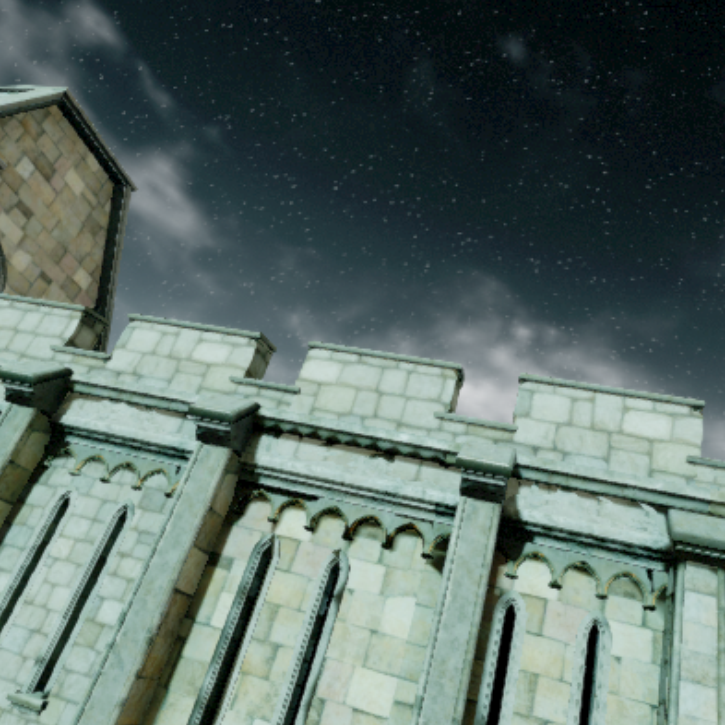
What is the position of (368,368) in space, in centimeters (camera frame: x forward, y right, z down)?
(871, 13, 11)

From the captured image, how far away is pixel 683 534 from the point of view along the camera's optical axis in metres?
6.27

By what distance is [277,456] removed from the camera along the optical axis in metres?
8.27

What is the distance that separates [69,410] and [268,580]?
4.23 meters

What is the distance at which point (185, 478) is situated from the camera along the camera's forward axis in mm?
7977

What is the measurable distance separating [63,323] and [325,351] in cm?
465

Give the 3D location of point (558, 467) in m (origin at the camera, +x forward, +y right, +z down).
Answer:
(7.18, 2.48, 1.34)

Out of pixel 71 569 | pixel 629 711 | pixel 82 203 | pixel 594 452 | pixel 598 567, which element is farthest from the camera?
pixel 82 203

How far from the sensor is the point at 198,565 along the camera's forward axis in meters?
7.77

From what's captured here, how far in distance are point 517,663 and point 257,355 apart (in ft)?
18.6

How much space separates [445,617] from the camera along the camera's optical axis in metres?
6.43

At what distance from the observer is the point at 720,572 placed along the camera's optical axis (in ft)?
20.4

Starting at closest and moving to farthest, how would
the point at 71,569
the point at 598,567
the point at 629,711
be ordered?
1. the point at 629,711
2. the point at 598,567
3. the point at 71,569

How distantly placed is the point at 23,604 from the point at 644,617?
7890mm

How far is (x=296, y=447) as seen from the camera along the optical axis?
828 centimetres

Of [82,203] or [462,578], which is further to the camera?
[82,203]

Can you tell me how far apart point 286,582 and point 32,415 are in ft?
15.0

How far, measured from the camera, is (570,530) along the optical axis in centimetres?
688

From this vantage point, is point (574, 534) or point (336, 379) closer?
point (574, 534)

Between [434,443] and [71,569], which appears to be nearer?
[434,443]

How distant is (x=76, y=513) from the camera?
8714mm

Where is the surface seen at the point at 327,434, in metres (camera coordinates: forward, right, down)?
(8.18, -0.44, 1.02)

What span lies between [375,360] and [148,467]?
3617 millimetres
